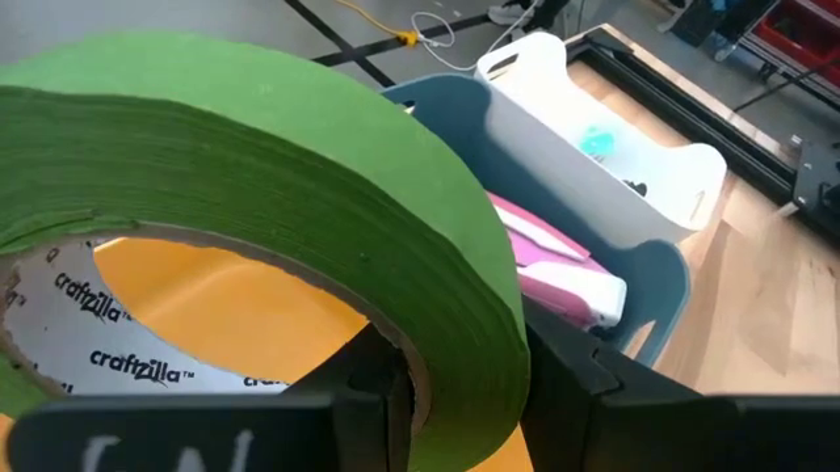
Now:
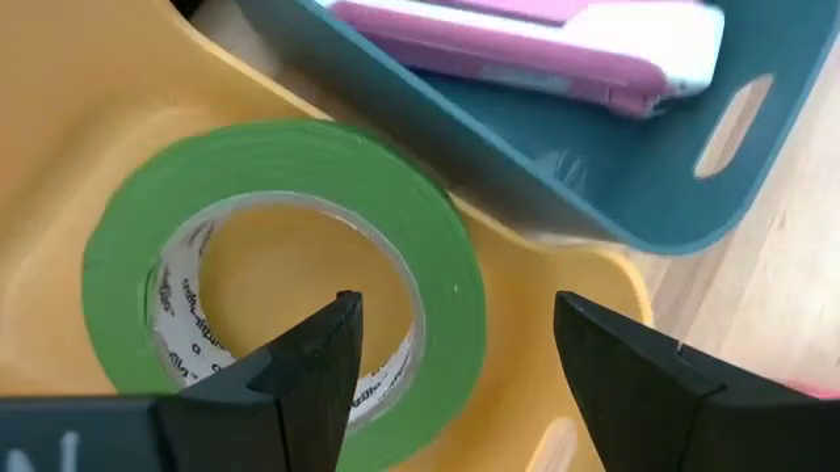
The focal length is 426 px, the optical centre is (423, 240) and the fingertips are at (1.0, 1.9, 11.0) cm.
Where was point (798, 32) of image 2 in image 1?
[666, 298]
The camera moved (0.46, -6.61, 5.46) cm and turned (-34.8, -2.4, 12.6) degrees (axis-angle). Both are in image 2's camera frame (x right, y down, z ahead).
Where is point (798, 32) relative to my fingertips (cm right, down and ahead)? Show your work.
Same point in image 1: (666, 298)
Lens distortion: small
Without the rotation = (666, 298) rotated by (34.8, 2.4, -12.6) degrees = (708, -50)
Parallax in x = 708 − 798 = -90 px
Pixels from centre = 708 − 423 = 285 px
Depth = (focal length × move right − pixels from centre × move ahead) / parallax = (426 × 0.46 − 285 × 5.46) / (-90) = (195.96 − 1556.1) / (-90) = -1360.14 / (-90) = 15.1 cm
Right of the camera ≈ 13.5 cm
Down from the camera ≈ -7.5 cm
From the fingertips = (right, down, depth) − fingertips = (13.5, -7.5, 15.1) − (1.0, 1.9, 11.0) = (12.5, -9.4, 4.1) cm
Between the fingers? no
